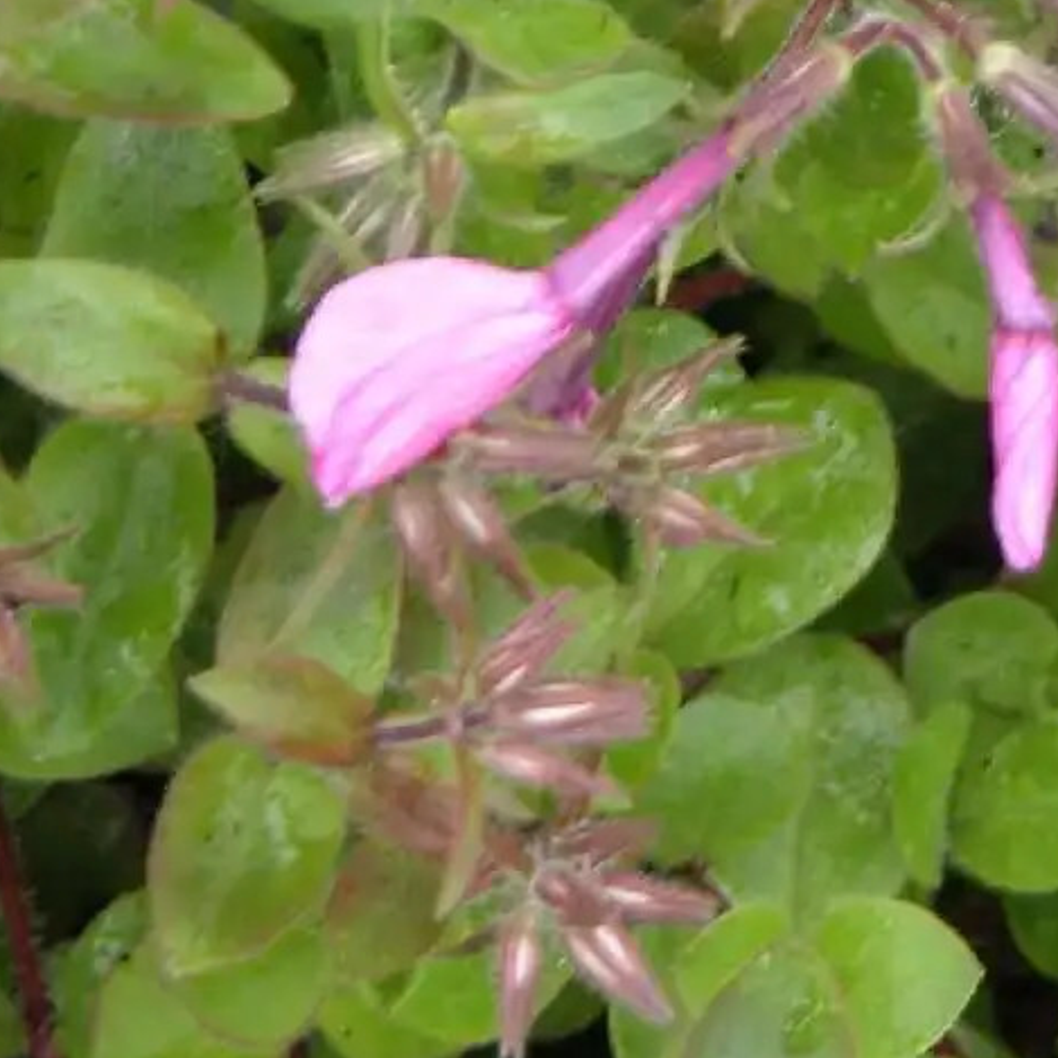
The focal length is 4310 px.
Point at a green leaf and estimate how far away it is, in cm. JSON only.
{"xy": [118, 612], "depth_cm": 23.9}
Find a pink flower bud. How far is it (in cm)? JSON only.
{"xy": [1020, 391], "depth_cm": 21.0}
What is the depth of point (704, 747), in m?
0.248
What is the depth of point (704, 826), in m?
0.249
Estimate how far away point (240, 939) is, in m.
0.223
